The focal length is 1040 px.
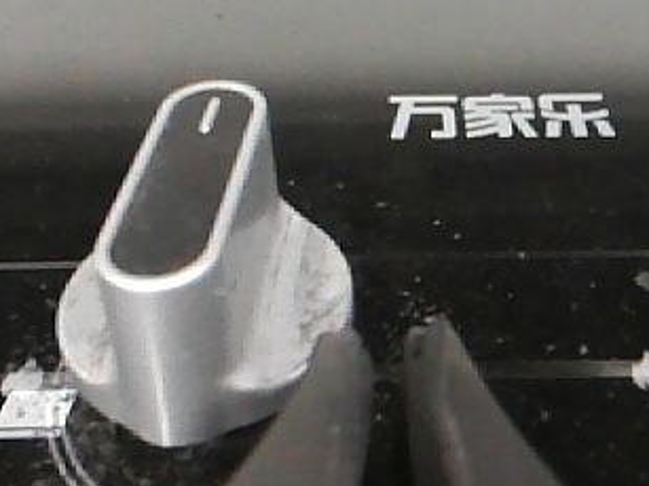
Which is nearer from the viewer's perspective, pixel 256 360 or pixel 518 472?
pixel 518 472

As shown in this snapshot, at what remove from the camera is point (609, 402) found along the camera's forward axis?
0.166 m

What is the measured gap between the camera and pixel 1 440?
16.9 cm

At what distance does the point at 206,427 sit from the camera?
0.503 feet

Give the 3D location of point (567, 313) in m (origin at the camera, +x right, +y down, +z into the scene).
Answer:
(0.042, 0.012, 0.180)

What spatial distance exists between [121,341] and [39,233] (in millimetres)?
71

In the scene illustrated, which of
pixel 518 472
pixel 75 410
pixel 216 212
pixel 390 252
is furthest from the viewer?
pixel 390 252

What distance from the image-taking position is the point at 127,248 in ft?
0.447

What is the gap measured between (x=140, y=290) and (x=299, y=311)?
0.097ft

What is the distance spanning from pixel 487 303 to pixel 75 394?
0.070 m

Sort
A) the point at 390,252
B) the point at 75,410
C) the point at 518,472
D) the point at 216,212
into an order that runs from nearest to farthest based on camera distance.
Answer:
the point at 518,472 < the point at 216,212 < the point at 75,410 < the point at 390,252

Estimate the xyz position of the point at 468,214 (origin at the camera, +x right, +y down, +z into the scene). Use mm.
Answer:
(28, -5, 201)

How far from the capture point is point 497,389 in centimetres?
16.9

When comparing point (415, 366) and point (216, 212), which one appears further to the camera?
point (216, 212)

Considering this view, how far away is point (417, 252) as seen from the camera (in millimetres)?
194

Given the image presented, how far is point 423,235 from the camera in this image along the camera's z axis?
7.78 inches

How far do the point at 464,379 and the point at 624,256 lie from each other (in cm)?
9.8

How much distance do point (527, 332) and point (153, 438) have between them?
0.210 ft

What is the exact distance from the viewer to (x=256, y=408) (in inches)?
5.98

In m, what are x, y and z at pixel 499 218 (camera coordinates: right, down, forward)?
(0.034, -0.005, 0.200)

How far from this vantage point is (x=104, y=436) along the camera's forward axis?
16.8cm

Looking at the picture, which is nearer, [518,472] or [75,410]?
[518,472]
